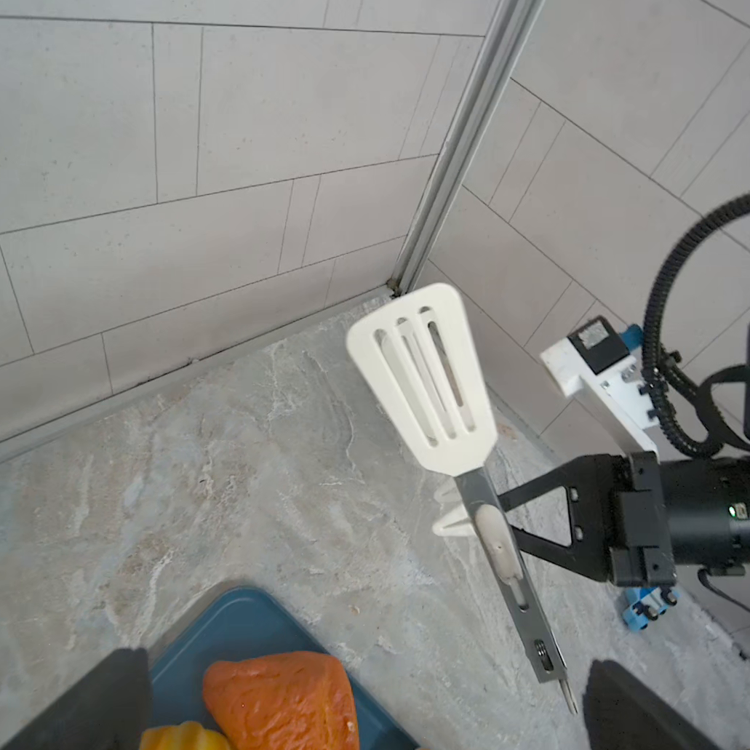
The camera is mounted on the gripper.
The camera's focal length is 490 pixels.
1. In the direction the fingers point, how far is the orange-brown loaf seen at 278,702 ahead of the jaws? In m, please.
0.168 m
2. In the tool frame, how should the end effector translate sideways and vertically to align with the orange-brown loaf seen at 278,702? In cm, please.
6.4 cm left, 26.8 cm down
